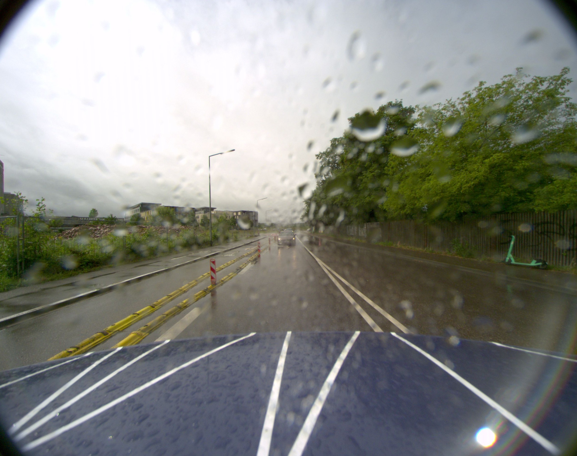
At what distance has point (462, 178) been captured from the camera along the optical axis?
7.85 meters

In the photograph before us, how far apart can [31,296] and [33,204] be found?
350 centimetres

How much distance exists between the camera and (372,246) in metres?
17.4

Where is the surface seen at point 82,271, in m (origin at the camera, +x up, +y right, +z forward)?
(-1.53, -7.72, 7.54)

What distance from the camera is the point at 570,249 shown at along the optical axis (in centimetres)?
664

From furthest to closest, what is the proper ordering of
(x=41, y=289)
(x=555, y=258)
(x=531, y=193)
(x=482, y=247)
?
1. (x=482, y=247)
2. (x=531, y=193)
3. (x=555, y=258)
4. (x=41, y=289)

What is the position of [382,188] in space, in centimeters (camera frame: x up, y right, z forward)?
(343, 766, 1668)

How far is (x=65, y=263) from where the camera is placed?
729 centimetres

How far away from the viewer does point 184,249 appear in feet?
49.1

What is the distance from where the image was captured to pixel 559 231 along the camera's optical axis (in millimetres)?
6919

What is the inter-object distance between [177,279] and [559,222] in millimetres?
13261

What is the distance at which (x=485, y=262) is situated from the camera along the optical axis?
8900mm

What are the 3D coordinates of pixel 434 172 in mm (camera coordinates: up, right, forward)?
(2773, 6998, 9770)

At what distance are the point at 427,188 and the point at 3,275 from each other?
14.7m

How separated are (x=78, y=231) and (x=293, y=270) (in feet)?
99.6

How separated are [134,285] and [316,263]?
717 centimetres

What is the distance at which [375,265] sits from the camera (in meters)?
9.32

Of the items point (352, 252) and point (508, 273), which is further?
point (352, 252)

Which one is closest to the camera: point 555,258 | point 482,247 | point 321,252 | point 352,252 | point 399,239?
point 555,258

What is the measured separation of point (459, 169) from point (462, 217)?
11.6 ft

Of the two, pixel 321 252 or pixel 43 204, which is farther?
pixel 321 252

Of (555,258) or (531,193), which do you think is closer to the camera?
(555,258)

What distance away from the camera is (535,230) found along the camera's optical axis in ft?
24.7
